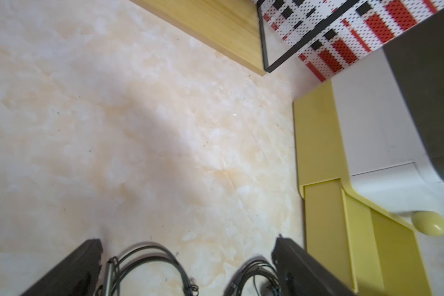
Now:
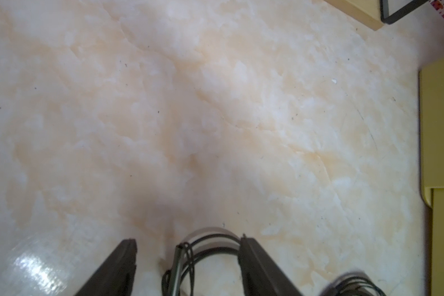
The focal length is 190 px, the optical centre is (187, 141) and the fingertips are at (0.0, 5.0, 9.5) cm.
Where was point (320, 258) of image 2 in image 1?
[229, 251]
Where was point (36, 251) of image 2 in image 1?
out of view
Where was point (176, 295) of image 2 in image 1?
out of view
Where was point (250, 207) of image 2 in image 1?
[173, 219]
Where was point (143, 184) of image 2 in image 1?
[76, 215]
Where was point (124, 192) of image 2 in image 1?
[58, 224]
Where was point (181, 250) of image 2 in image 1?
[110, 264]
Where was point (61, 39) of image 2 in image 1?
out of view
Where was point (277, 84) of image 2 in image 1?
[191, 120]
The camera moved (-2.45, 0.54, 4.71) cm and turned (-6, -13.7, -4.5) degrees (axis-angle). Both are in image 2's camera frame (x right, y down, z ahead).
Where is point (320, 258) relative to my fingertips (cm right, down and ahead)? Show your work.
Match in image 1: (229, 251)
Lens distortion: small
With the camera's turn undone = (229, 251) rotated by (6, 13.7, 4.5) degrees = (268, 238)
Disparity in x = 268 - 320 = -52 px
Pixels from centre = 268 - 187 = 81 px
Depth = (focal length * move right - pixels from centre * move ahead) / disparity = (190 * (-2.45) - 81 * 4.71) / (-52) = (-465.5 - 381.51) / (-52) = -847.01 / (-52) = 16.3 cm
Right of the camera ≈ 11.4 cm
Down from the camera ≈ 9.4 cm
From the fingertips = (right, down, depth) - fingertips = (11.4, 9.4, 16.3) - (0.0, 5.0, 9.5) = (11.4, 4.4, 6.8) cm
Between the fingers? no
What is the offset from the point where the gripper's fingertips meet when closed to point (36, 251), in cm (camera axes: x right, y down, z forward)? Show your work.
Match in image 1: out of view, so can't triangulate
Depth by eye ≈ 11.5 cm
Right of the camera ≈ -9.1 cm
Down from the camera ≈ 6.3 cm
From the fingertips = (right, down, depth) - fingertips = (-9.1, 6.3, 11.5) - (0.0, 5.0, 9.5) = (-9.1, 1.3, 2.0) cm
Between the fingers? no
